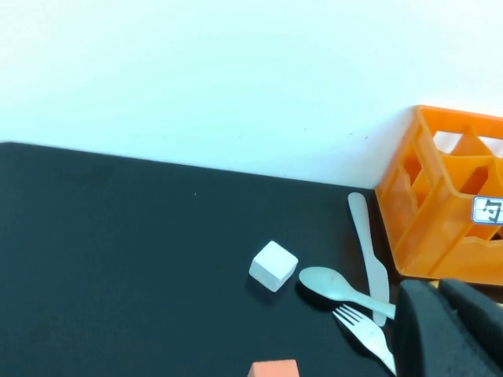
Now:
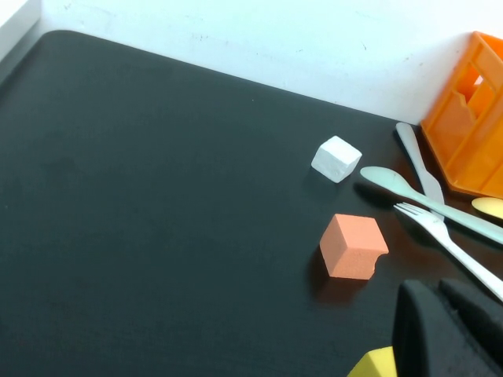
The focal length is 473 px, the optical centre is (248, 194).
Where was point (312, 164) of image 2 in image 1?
[249, 272]
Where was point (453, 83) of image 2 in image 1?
[400, 156]
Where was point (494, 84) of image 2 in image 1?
[432, 175]
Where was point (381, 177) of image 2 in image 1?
[318, 283]
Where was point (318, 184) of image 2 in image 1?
[253, 299]
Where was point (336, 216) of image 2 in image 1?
[254, 365]
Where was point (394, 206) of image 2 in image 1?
[333, 312]
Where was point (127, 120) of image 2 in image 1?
[56, 254]
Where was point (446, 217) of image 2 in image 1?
[388, 319]
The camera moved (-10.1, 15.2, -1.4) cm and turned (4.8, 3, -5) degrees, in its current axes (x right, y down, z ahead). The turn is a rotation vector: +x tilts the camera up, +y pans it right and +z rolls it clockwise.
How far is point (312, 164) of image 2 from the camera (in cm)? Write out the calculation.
In image 1: (249, 272)
Lens distortion: small
With the camera's turn undone = (249, 272) rotated by (-4.8, -3, 5) degrees = (215, 312)
Shift in y = 312 - 164 = 148 px
Pixels from centre = 312 - 194 = 118 px
Depth = (focal length × move down - pixels from centre × move ahead) / shift = (473 × 15.2 - 118 × (-1.4)) / 148 = (7189.6 - (-165.2)) / 148 = 7354.8 / 148 = 49.7 cm
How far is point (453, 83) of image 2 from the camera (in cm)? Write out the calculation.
In image 1: (400, 156)
Lens distortion: small
With the camera's turn undone = (400, 156) rotated by (-4.8, -3, 5) degrees = (374, 208)
Shift in y = 208 - 83 = 125 px
Pixels from centre = 208 - 194 = 14 px
Depth = (focal length × move down - pixels from centre × move ahead) / shift = (473 × 15.2 - 14 × (-1.4)) / 125 = (7189.6 - (-19.6)) / 125 = 7209.2 / 125 = 57.7 cm
